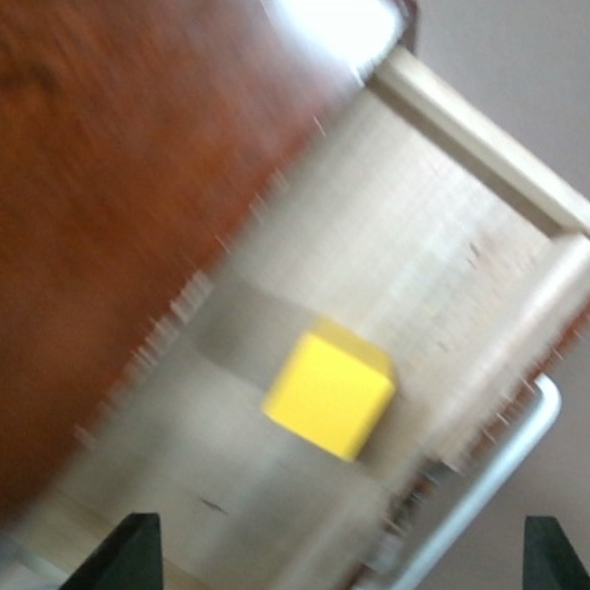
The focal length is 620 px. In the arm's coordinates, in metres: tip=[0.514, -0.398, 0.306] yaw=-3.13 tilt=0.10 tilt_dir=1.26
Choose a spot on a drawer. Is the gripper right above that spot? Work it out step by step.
Drawer: at (419, 231)
Where the gripper would land: (371, 378)
Gap right in the picture ≈ 0.026 m
Gap up in the picture ≈ 0.069 m
Picture right, in the arm's axes = (cos(yaw), sin(yaw)) = (cos(-3.13), sin(-3.13)) = (-1.000, -0.012)
Picture up, in the arm's axes = (-sin(yaw), cos(yaw)) = (0.012, -1.000)
Move = gap right * picture right + gap up * picture up = 0.026 * (-1.000, -0.012) + 0.069 * (0.012, -1.000) = (-0.025, -0.069) m
New position = tip + move = (0.514, -0.398) + (-0.025, -0.069) = (0.489, -0.467) m
Distance to move = sqrt((-0.025)^2 + (-0.069)^2) = 0.073 m
Lined up (within 0.02 m)? 0.073 >= 0.02, so no
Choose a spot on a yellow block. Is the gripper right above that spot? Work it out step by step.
Yellow block: at (334, 387)
Where the gripper would land: (371, 378)
Gap right in the picture ≈ -0.018 m
Gap up in the picture ≈ -0.004 m
Picture right, in the arm's axes = (cos(yaw), sin(yaw)) = (cos(-3.13), sin(-3.13)) = (-1.000, -0.012)
Picture up, in the arm's axes = (-sin(yaw), cos(yaw)) = (0.012, -1.000)
Move = gap right * picture right + gap up * picture up = -0.018 * (-1.000, -0.012) + (-0.004) * (0.012, -1.000) = (0.018, 0.004) m
New position = tip + move = (0.514, -0.398) + (0.018, 0.004) = (0.532, -0.394) m
Distance to move = sqrt(0.018^2 + 0.004^2) = 0.018 m
Lined up (within 0.02 m)? 0.018 < 0.02, so yes
